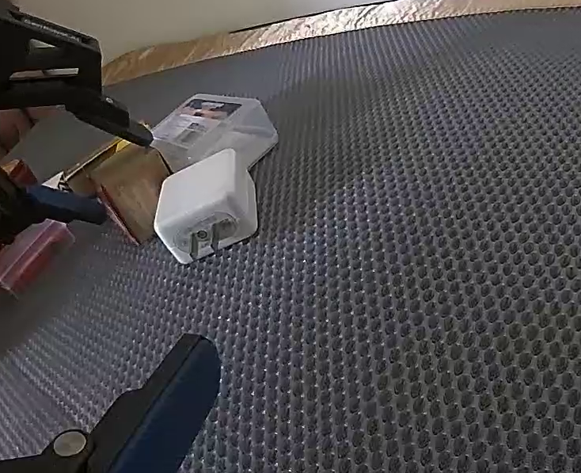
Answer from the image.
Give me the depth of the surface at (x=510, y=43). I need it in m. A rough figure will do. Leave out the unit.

0.36

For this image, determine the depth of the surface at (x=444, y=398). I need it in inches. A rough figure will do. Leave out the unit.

8

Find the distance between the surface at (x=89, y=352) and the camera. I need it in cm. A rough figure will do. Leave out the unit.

29

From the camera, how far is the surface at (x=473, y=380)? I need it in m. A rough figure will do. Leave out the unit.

0.20

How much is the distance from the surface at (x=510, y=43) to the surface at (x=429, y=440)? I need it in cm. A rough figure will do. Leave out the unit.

33

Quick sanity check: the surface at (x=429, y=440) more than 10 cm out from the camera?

yes

